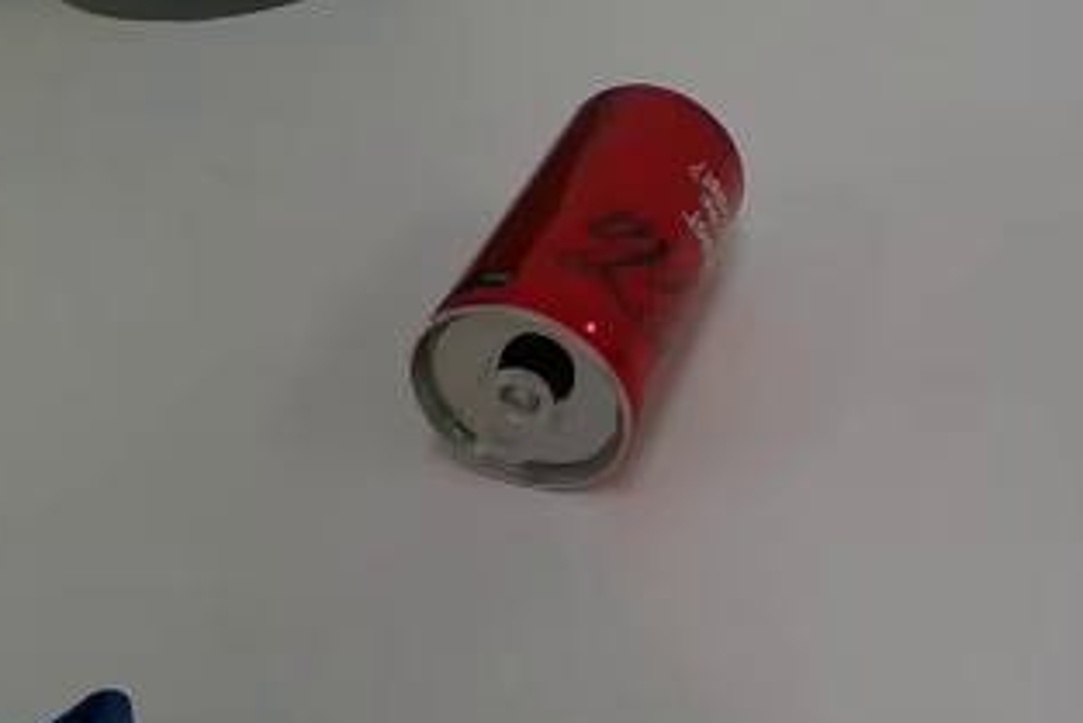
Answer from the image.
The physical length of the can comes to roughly 0.11 meters.
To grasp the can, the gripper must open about 0.05 meters.
